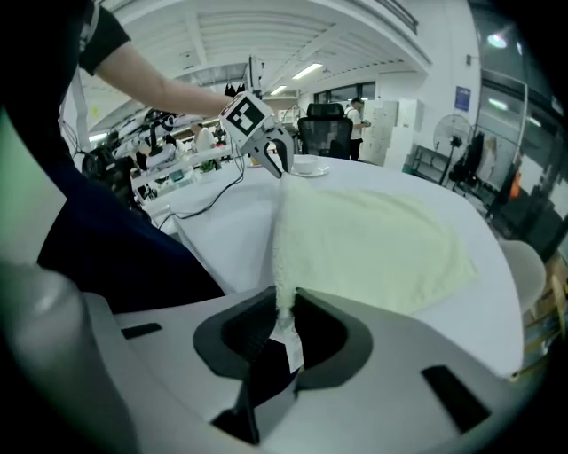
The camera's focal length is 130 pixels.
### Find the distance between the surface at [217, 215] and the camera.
About 31.1 cm.

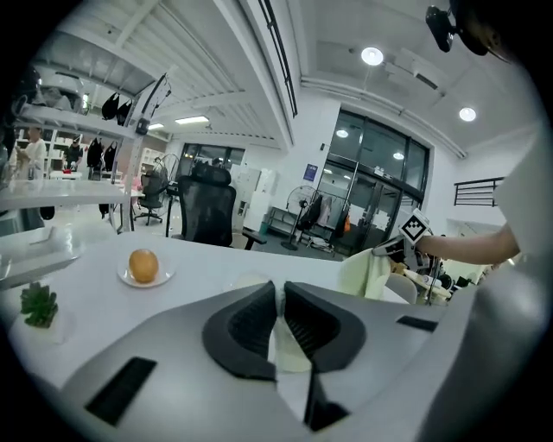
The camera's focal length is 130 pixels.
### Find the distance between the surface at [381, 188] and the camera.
About 310.1 cm.

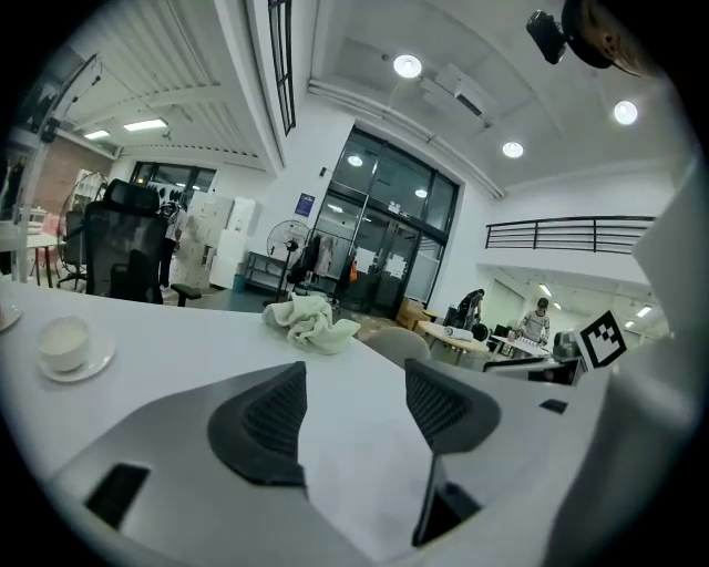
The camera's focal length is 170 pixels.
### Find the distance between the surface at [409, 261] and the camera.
About 402.4 cm.

